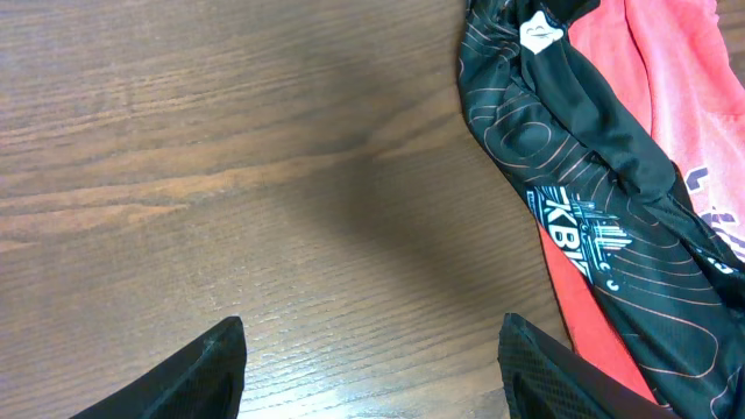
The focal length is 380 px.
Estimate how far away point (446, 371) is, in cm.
25.6
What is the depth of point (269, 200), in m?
0.275
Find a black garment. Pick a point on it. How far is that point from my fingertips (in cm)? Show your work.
Where the fingertips would meet: pixel (368, 346), depth ≈ 9.5 cm
Black garment: pixel (590, 174), depth ≈ 26.4 cm
Ahead = object depth - fingertip depth = 26.4 - 9.5 = 16.9 cm
Right of the fingertips ≈ 15.6 cm
Down from the fingertips ≈ -5.9 cm
Straight-line distance = √(ahead² + right² + down²) = √(16.9² + 15.6² + (-5.9)²) = 23.7 cm
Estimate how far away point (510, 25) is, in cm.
28.7
